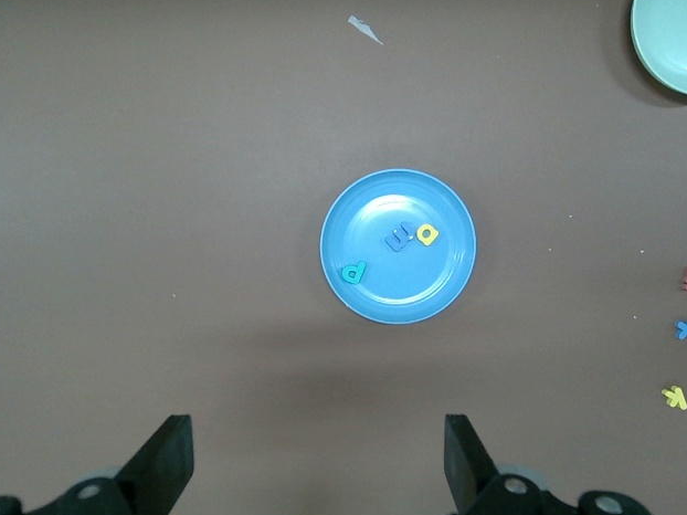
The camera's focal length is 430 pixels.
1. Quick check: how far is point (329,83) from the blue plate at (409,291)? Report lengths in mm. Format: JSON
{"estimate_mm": 288}
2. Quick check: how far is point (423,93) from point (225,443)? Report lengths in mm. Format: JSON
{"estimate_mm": 543}
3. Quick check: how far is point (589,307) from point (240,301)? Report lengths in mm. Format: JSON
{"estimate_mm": 469}
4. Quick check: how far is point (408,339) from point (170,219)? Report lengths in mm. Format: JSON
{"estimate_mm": 356}
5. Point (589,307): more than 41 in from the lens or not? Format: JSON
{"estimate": false}
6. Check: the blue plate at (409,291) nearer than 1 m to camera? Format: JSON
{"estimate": true}
